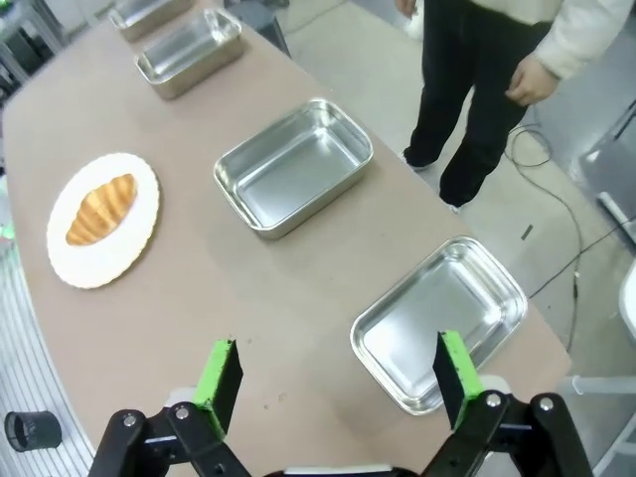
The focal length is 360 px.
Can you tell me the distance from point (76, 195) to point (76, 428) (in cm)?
44.5

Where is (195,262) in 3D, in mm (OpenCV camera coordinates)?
(-162, 22, 453)

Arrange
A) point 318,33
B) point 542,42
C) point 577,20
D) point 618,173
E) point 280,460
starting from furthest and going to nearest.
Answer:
1. point 318,33
2. point 618,173
3. point 542,42
4. point 577,20
5. point 280,460

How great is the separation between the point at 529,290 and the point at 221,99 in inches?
51.61

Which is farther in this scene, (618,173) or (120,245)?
(618,173)

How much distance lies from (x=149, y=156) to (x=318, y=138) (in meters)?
0.270

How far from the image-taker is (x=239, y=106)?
0.533 metres

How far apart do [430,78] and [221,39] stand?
2.116ft

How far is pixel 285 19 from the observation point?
75.89 inches

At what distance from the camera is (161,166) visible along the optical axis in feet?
1.667

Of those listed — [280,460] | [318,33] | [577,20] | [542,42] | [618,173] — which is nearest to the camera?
[280,460]

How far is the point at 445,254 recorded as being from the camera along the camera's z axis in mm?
394

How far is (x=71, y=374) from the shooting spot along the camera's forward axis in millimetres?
412

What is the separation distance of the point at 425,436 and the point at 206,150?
49.2cm

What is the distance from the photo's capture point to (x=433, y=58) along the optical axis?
2.832 feet

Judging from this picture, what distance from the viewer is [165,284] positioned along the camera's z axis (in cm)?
44.5

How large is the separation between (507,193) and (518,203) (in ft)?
0.216

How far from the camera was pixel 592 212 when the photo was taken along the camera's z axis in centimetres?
134.9

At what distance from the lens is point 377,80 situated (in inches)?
66.81

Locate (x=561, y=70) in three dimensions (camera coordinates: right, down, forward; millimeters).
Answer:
(452, -327, 499)

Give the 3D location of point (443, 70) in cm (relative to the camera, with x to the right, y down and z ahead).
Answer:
(35.1, -49.4, 88.2)

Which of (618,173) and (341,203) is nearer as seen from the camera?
(341,203)
